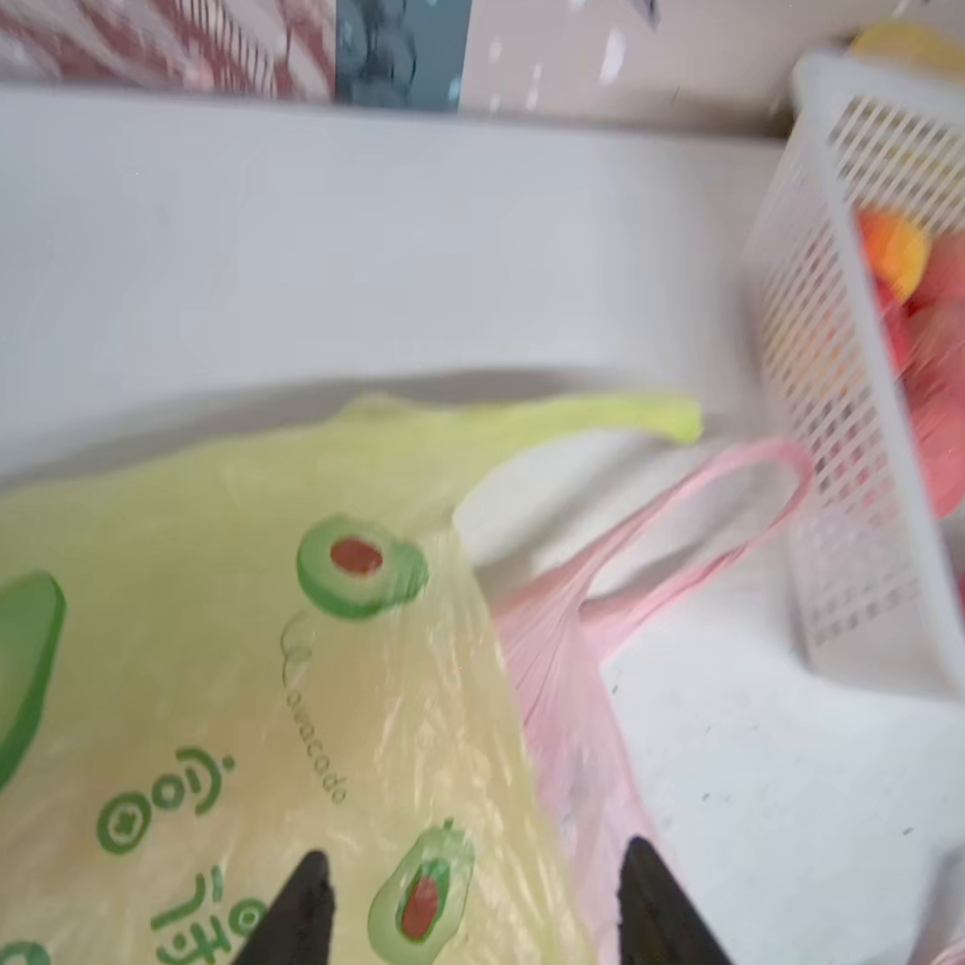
The left/right displacement of the pink bag at (x=559, y=630) relative to the tool tip is 43mm right.
For the fingertips to be even with the pink bag at (x=559, y=630), the arm must advance 172mm.
